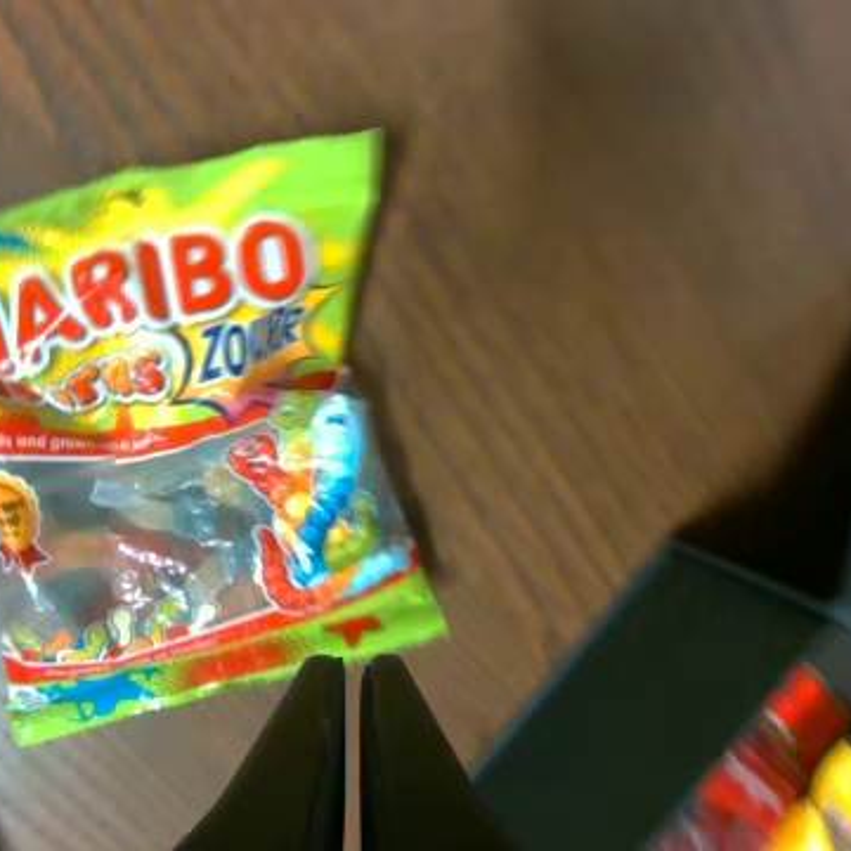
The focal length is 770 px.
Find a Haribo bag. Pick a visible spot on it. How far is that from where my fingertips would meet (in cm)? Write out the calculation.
Where the fingertips would meet: at (341, 699), depth ≈ 9.5 cm
Haribo bag: at (131, 308), depth ≈ 21.4 cm
Ahead = object depth - fingertip depth = 21.4 - 9.5 = 11.9 cm
Right of the fingertips ≈ -6.0 cm
Down from the fingertips ≈ -6.7 cm
Straight-line distance = √(ahead² + right² + down²) = √(11.9² + (-6.0)² + (-6.7)²) = 14.9 cm
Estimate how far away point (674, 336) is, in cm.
27.9
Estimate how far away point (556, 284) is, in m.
0.27
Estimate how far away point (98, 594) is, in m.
0.23
